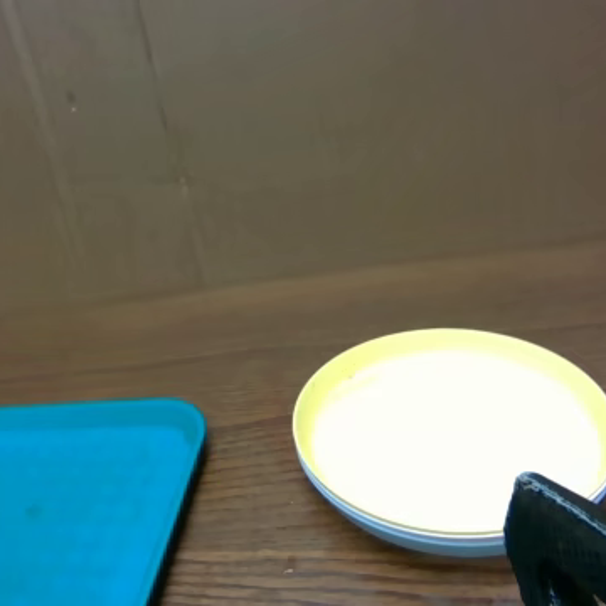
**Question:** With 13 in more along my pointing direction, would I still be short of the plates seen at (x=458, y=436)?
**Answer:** no

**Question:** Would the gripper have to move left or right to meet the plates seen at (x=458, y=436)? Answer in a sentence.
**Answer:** From the hand's current position, the plates seen at (x=458, y=436) is to the right.

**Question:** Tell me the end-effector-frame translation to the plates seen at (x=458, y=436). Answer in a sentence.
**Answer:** Using the gripper's own axes, the move from the fingertips to the plates seen at (x=458, y=436) is 5.3 in to the right, 5.9 in down and 8.2 in forward.

